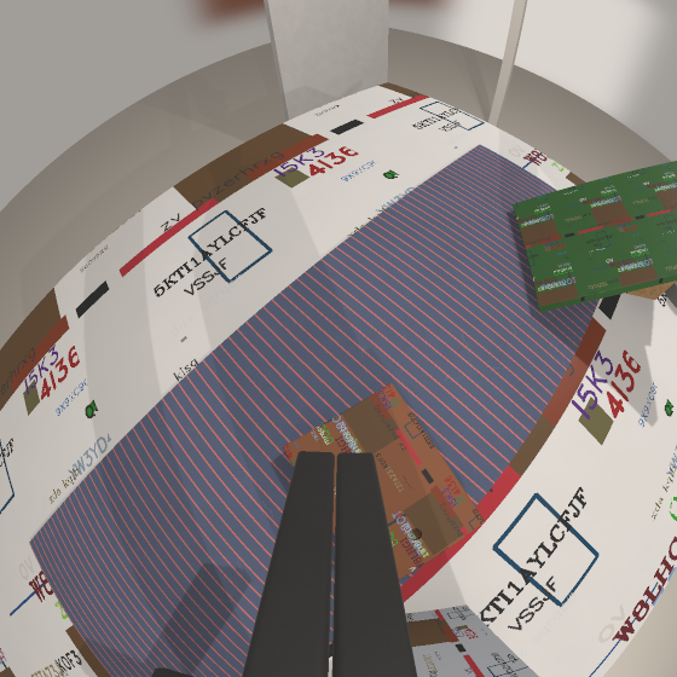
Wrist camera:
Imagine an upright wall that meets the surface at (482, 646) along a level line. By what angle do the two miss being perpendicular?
90 degrees.
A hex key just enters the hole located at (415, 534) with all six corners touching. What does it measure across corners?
7 millimetres.
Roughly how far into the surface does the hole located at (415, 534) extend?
5 millimetres.
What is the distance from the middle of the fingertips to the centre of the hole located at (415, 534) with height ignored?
53 millimetres.
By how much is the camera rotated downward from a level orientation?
65 degrees.
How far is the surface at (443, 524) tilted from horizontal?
0 degrees.
